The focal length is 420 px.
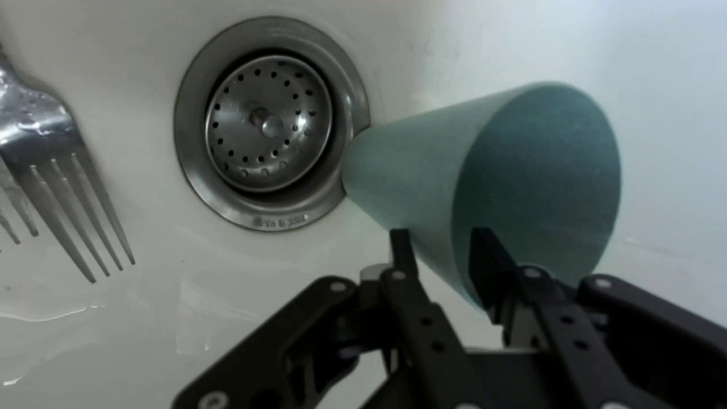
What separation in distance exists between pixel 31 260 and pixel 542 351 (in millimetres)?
182

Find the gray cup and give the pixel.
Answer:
(414, 164)

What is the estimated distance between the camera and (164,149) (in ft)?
0.614

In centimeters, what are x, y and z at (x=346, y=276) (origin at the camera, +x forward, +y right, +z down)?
(26.5, -1.2, 4.4)

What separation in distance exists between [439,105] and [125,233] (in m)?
0.202

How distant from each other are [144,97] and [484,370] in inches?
6.65

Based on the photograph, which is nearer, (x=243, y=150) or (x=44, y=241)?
(x=44, y=241)

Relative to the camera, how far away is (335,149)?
0.837ft

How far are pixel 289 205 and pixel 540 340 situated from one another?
0.554 ft

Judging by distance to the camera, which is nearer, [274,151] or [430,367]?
[430,367]

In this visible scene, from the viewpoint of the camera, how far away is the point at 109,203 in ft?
0.573

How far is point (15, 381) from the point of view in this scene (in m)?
0.164

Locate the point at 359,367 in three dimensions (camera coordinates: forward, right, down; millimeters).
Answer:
(282, -5, 109)

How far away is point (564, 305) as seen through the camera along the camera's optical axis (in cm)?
10.3

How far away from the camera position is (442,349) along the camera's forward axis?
3.44 inches

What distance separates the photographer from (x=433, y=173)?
14.6 cm

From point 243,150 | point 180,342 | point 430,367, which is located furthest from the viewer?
point 243,150

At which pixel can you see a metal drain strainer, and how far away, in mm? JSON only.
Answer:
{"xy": [267, 122], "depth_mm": 230}

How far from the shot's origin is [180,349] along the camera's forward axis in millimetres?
205

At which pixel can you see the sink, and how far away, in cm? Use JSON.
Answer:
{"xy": [250, 292], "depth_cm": 22.5}
